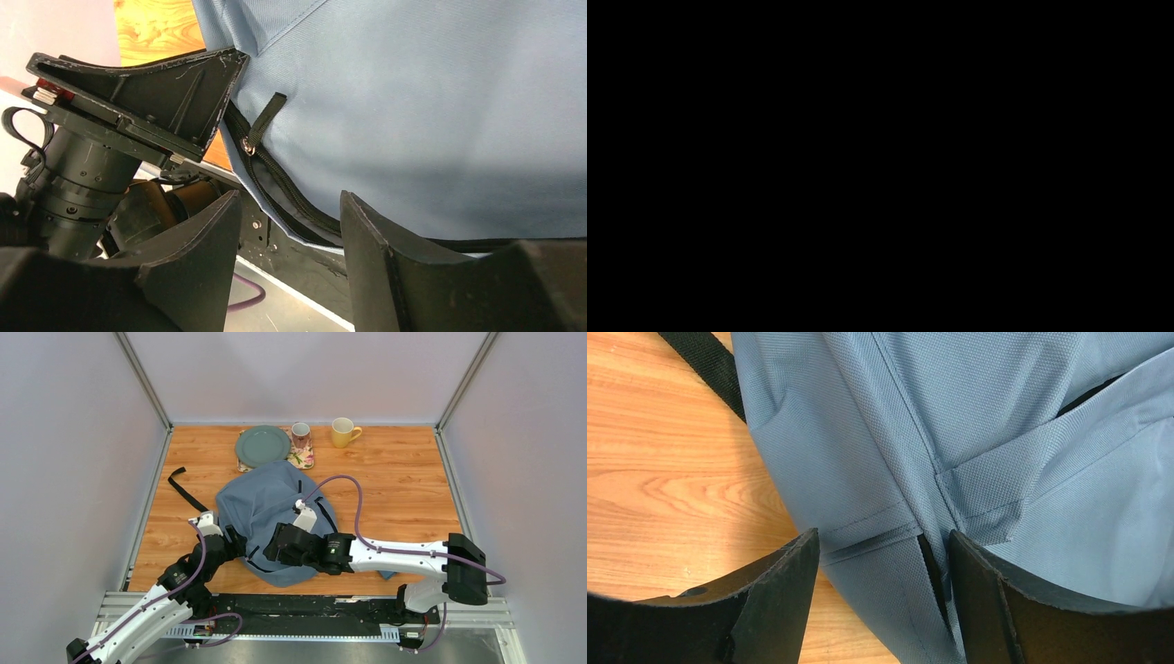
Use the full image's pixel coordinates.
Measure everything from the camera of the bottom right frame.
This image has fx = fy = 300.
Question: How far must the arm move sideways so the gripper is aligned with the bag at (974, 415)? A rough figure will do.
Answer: Right: 4 centimeters

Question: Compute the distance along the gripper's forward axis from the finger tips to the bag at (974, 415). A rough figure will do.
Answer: 3 centimeters

